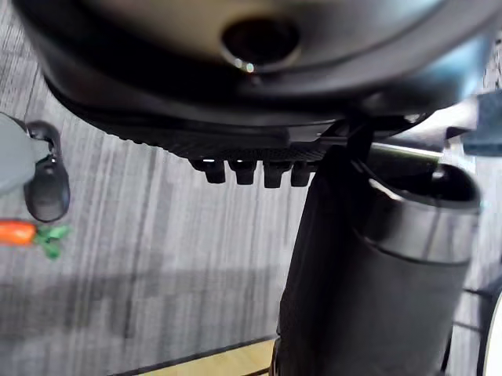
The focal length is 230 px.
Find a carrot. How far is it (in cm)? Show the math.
Position in the image: (22, 233)
Endpoints: (18, 219), (18, 245)
Size in pixels = 245 - 219 = 26 px
Real size ≈ 5.2 cm
Distance from the camera = focal length × real size / size in pixels = 230 × 5.2 / 26 = 46.0 cm
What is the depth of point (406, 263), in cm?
4.4
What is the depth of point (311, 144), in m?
0.066
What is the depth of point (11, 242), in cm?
45.2
